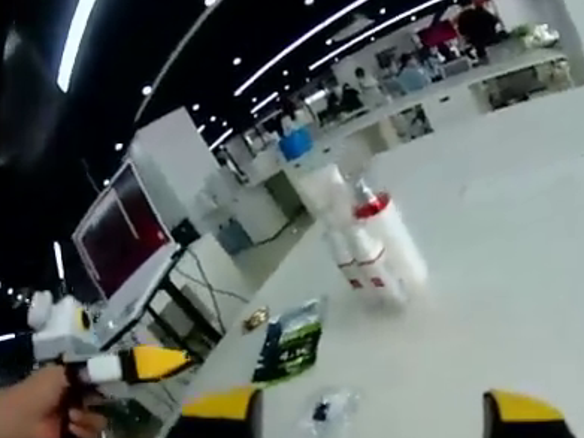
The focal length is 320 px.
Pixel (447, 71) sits 132.2 inches from the camera.
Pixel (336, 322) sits 16.0 inches from the camera.
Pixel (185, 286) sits 77.0 inches from the camera.
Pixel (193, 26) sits 109.9 inches from the camera.
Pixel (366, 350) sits 12.7 inches from the camera.
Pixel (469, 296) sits 11.4 inches from the camera.
